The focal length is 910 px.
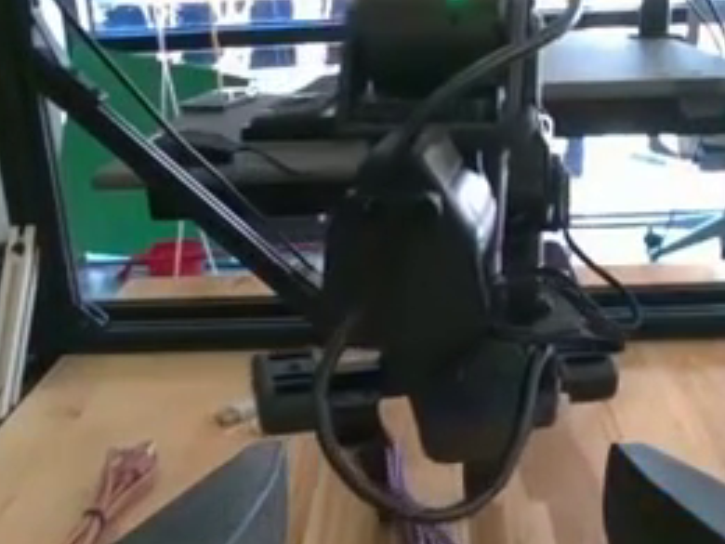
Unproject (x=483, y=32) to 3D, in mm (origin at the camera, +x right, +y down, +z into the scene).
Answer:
(50, -97, 372)

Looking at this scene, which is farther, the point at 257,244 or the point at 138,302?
the point at 138,302

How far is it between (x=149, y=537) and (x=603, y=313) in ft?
2.188

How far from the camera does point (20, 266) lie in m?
0.689

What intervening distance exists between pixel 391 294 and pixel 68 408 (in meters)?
0.385

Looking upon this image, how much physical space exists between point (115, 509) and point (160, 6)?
3.368 meters

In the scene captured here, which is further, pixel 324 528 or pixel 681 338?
pixel 681 338

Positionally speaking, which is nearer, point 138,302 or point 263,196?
point 138,302

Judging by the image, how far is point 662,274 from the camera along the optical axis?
78.2 cm

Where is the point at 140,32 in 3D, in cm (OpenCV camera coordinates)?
(-87.8, -94.9, 365.0)

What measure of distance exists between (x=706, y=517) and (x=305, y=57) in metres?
3.637

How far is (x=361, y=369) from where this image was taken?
445mm

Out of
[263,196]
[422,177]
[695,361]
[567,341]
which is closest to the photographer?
[422,177]

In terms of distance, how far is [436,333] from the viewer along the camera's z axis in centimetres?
34.3

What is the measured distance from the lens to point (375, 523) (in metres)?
0.488

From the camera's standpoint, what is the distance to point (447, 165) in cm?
34.7

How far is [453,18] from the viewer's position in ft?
1.224

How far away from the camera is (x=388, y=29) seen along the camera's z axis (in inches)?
14.87

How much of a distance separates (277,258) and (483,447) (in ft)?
1.144

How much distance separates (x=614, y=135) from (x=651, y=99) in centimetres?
5.7

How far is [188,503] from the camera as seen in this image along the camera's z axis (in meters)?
0.086

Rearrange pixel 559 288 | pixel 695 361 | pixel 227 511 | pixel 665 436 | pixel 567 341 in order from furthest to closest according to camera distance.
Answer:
pixel 559 288
pixel 695 361
pixel 665 436
pixel 567 341
pixel 227 511

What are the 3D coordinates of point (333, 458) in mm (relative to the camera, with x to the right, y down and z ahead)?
(-13, 87, 415)
